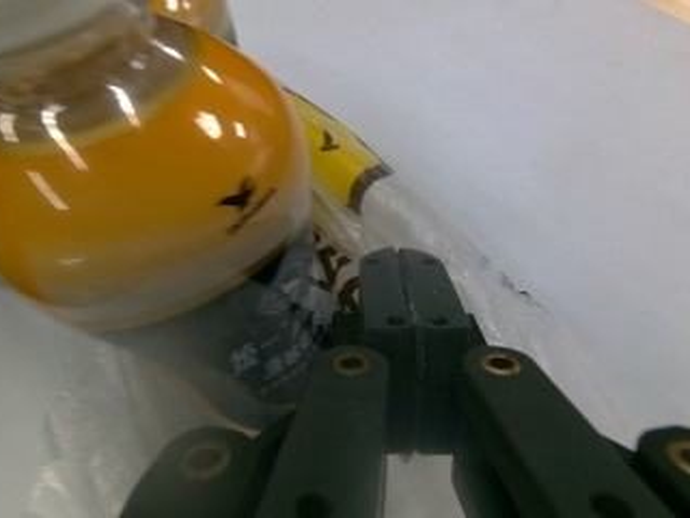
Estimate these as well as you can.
> Guess how far point <555, 344> is from the lens. Tell me briefly.
From where the picture was taken, point <555, 344> is about 17.5 cm away.
> Work out which of point <576, 219> and point <141, 108> is closer to the camera. Tell me briefly.
Between point <576, 219> and point <141, 108>, the one that comes first in depth is point <141, 108>.
> Find the depth of point <361, 89>. Tell me briefly.
Point <361, 89> is at a depth of 28.1 cm.
> Depth to point <404, 447>, please. Tell me briefly.
The distance from the camera to point <404, 447> is 8.0 cm.
> From point <141, 108>, how far is point <404, 447>? Tell me briefly.
The direct distance between point <141, 108> and point <404, 447> works out to 6.6 cm.
> Does point <39, 124> appear closer to the camera than point <663, 22> in this picture? True or false?
true
